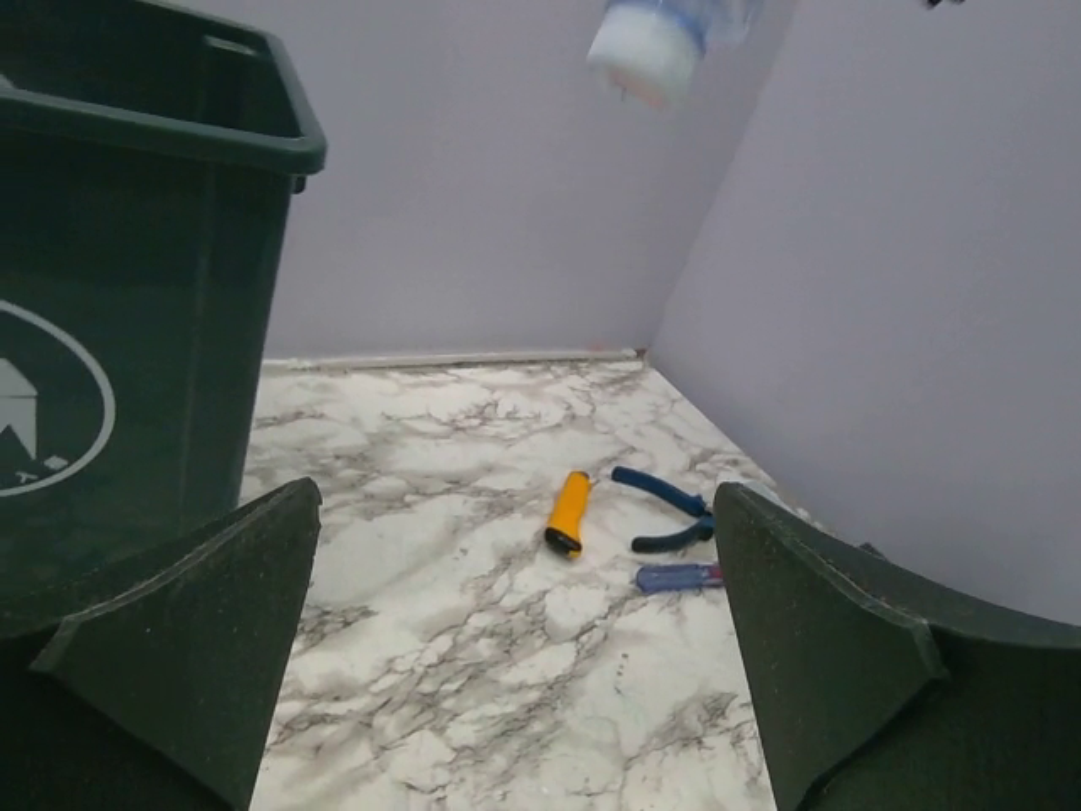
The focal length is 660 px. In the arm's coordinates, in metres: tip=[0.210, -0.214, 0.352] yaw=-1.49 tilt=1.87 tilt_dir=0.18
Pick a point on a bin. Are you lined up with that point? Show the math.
Bin: at (162, 139)
Spot straight below the gripper: below the image
Error right in the image ≈ -0.157 m
Error up in the image ≈ 0.168 m
Image right, in the arm's axes = (cos(yaw), sin(yaw)) = (cos(-1.49), sin(-1.49)) = (0.081, -0.997)
Image up, in the arm's axes = (-sin(yaw), cos(yaw)) = (0.997, 0.081)
Move = error right * image right + error up * image up = -0.157 * (0.081, -0.997) + 0.168 * (0.997, 0.081) = (0.155, 0.170) m
New position = tip + move = (0.210, -0.214) + (0.155, 0.170) = (0.365, -0.044) m
Length of the move = sqrt(0.155^2 + 0.170^2) = 0.230 m
Lined up (within 0.02 m)? 0.230 >= 0.02, so no
